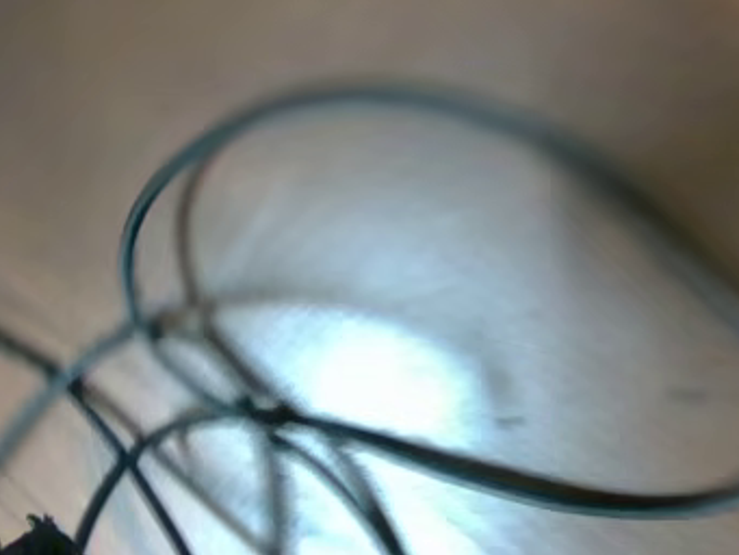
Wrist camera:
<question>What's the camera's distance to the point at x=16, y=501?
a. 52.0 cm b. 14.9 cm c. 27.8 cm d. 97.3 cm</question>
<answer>c. 27.8 cm</answer>
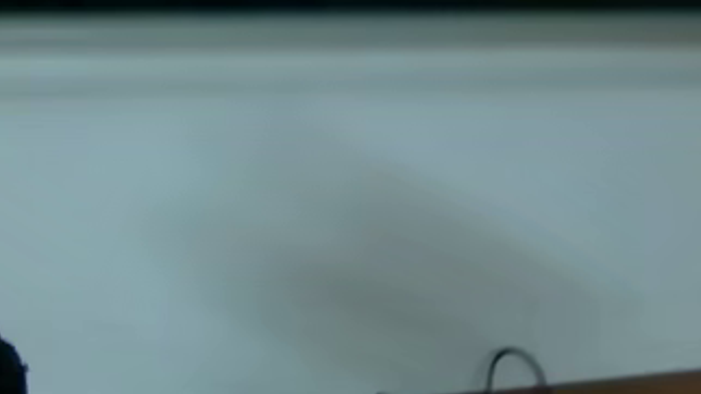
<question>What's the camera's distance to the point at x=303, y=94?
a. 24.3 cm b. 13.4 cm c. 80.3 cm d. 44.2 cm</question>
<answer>d. 44.2 cm</answer>
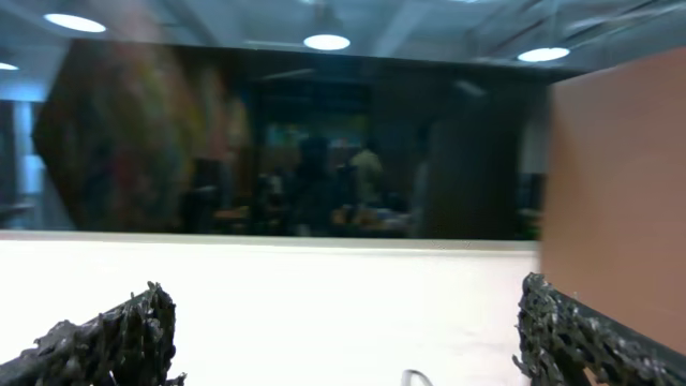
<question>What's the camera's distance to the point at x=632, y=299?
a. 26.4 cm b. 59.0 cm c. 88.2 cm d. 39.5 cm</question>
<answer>b. 59.0 cm</answer>
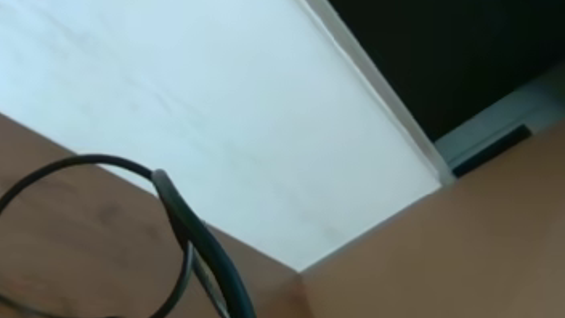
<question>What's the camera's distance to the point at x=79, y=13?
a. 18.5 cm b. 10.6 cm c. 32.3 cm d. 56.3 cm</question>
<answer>d. 56.3 cm</answer>
